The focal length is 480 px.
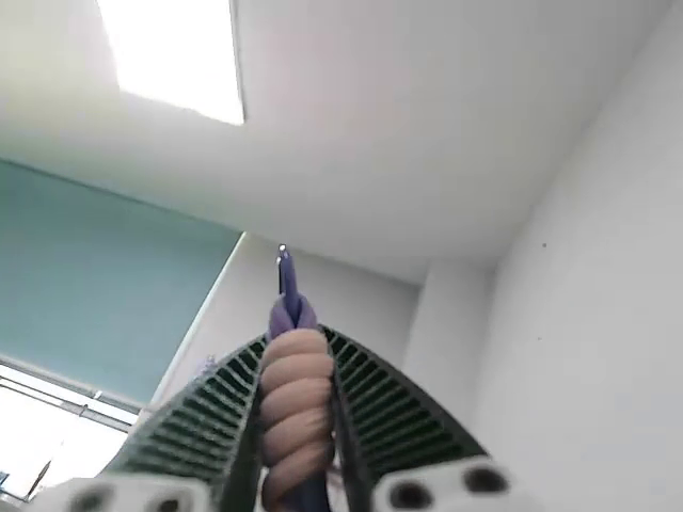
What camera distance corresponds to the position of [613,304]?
100.1 centimetres

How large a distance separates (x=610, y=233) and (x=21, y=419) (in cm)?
220.7

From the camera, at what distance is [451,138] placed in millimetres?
1533

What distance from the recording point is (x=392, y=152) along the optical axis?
1659mm

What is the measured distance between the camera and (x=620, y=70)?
3.988 feet

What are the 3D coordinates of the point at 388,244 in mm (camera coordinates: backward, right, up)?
(-2068, 228, 18)

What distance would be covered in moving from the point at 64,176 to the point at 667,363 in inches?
103.82

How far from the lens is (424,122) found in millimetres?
1518

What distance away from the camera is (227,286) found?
226.5cm

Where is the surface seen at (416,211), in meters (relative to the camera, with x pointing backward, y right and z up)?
(-1.851, 0.311, 0.144)

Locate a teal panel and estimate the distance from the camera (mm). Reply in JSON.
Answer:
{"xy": [97, 277], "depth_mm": 2282}

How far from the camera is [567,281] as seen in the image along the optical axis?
127.9 centimetres

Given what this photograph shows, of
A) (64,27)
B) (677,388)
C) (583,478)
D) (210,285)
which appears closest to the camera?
(677,388)

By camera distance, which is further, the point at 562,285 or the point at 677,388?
the point at 562,285

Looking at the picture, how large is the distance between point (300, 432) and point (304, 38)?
1472mm

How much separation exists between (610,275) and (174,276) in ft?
6.08

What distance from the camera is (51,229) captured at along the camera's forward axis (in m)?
2.42

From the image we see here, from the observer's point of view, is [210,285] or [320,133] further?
[210,285]
